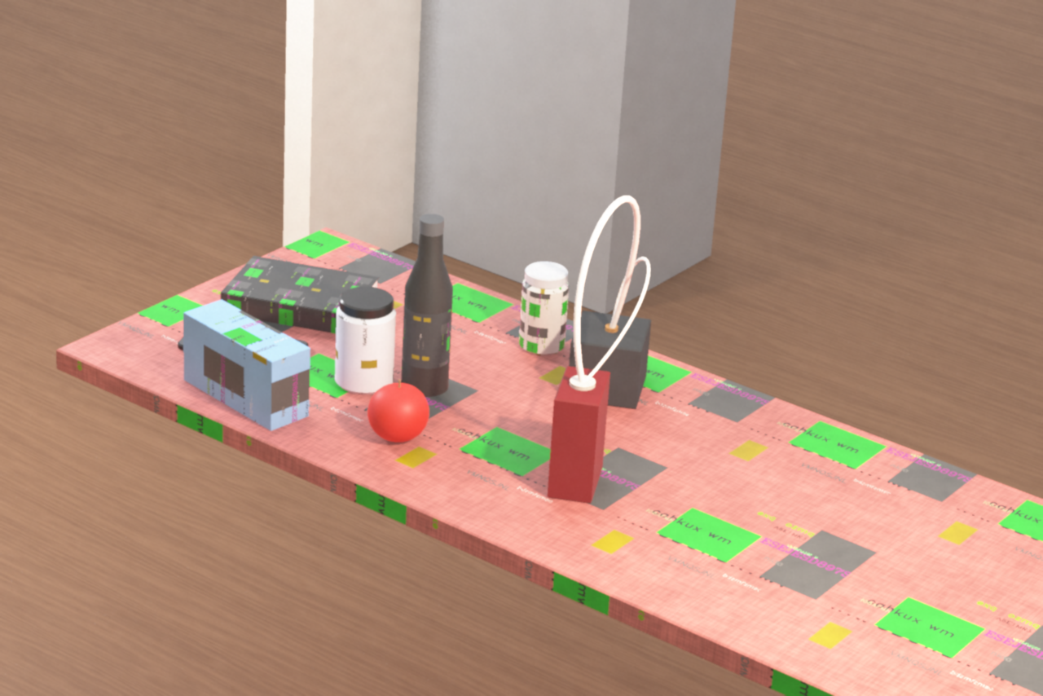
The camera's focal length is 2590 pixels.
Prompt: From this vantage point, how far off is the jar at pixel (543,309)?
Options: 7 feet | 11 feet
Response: 11 feet

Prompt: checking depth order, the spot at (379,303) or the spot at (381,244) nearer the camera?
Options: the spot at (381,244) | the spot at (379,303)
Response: the spot at (379,303)

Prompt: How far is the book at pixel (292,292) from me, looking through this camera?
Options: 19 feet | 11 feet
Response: 11 feet

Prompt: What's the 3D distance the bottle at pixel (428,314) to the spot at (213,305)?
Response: 1 foot

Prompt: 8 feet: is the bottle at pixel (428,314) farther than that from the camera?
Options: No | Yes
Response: Yes

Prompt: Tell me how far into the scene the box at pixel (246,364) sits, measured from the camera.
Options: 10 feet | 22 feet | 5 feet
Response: 10 feet

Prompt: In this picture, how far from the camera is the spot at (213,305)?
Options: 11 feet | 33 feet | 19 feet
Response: 11 feet

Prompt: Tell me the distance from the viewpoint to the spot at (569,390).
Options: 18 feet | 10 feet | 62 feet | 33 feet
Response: 10 feet

